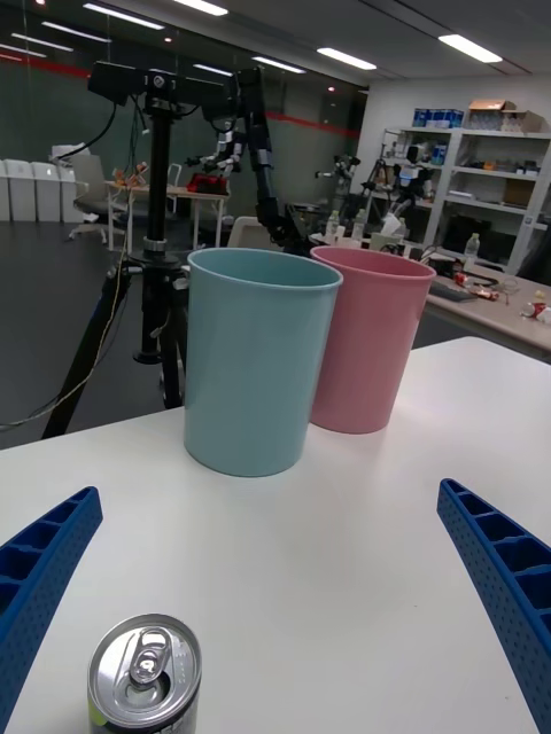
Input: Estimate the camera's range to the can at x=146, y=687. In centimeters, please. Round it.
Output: Roughly 21cm.
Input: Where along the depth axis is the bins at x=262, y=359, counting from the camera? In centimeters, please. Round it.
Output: About 44cm from the camera.
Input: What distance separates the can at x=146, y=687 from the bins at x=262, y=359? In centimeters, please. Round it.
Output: Roughly 28cm.
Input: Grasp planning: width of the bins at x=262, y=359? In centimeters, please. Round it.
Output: About 14cm.
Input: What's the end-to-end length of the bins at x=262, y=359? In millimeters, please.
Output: 270mm.
